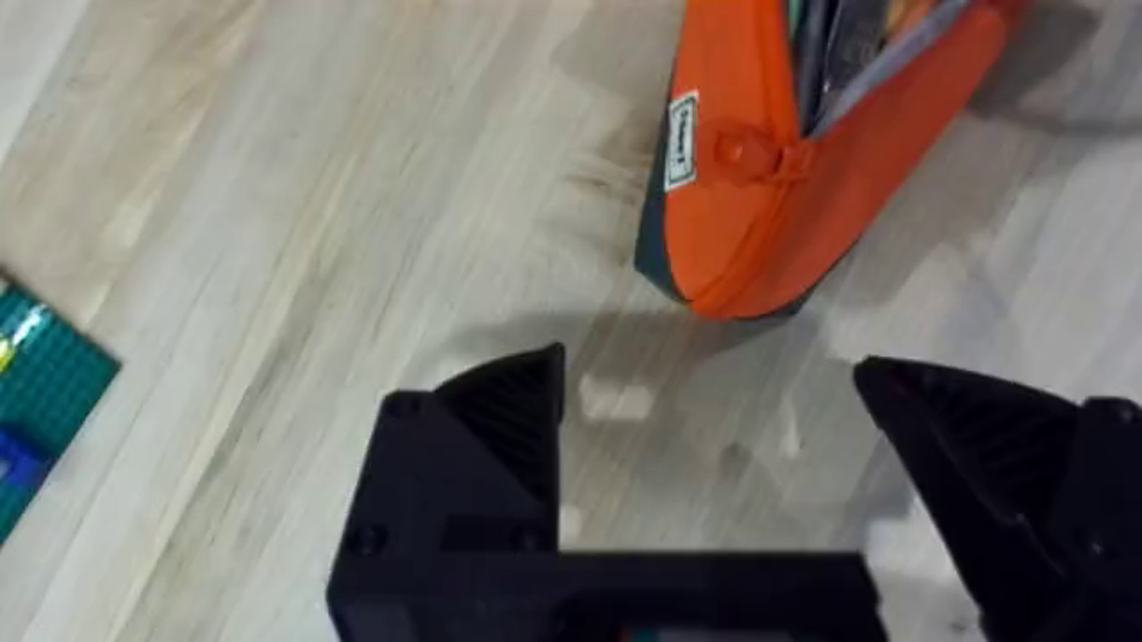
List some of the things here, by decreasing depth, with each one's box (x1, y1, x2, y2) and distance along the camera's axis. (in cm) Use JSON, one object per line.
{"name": "green building baseplate", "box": [0, 278, 120, 542], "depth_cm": 33.2}
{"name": "orange pencil case", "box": [635, 0, 1026, 317], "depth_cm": 22.8}

